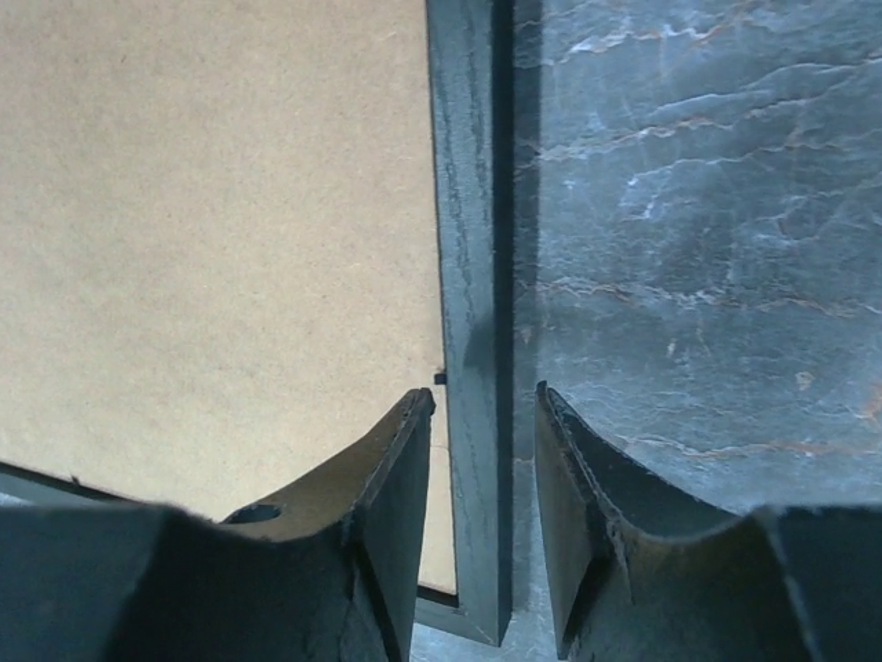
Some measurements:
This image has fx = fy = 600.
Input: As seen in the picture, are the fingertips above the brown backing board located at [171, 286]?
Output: No.
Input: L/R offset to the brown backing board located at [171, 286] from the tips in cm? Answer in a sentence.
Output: Centering the tool tip on the brown backing board located at [171, 286] calls for a sideways translation of 10.3 cm to the left.
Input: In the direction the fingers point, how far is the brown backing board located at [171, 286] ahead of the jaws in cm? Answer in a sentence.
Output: The forward offset of the brown backing board located at [171, 286] from the gripper's fingertips along the tool axis is 5.4 cm.
